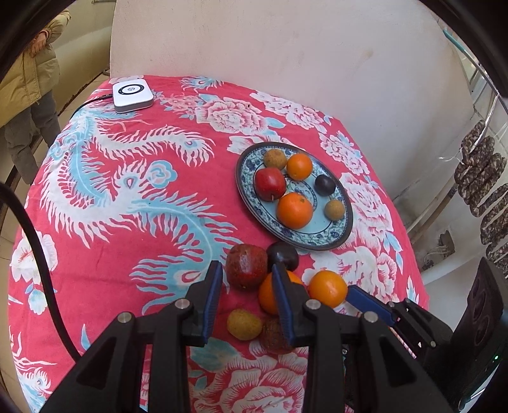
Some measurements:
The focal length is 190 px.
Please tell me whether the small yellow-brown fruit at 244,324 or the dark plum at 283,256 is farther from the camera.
The dark plum.
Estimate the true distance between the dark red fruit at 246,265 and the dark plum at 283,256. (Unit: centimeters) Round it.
3cm.
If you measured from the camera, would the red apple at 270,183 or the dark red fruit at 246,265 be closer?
The dark red fruit.
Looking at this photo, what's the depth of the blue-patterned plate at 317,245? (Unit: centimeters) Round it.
17cm.
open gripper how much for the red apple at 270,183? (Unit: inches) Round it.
1in.
